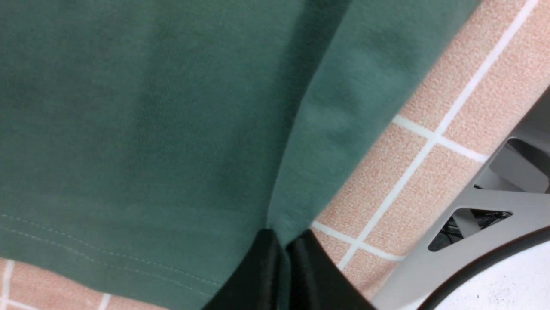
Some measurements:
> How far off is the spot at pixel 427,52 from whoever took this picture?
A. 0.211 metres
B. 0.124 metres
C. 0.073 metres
B.
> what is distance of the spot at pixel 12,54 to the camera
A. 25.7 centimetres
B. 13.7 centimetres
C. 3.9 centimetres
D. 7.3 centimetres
B.
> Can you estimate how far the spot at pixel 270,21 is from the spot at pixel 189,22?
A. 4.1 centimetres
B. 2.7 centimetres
B.
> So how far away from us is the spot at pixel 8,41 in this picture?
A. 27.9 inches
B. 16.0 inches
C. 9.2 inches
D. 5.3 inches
D.
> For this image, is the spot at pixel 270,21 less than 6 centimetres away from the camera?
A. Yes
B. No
B.
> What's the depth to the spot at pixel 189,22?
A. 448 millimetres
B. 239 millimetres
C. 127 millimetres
C.
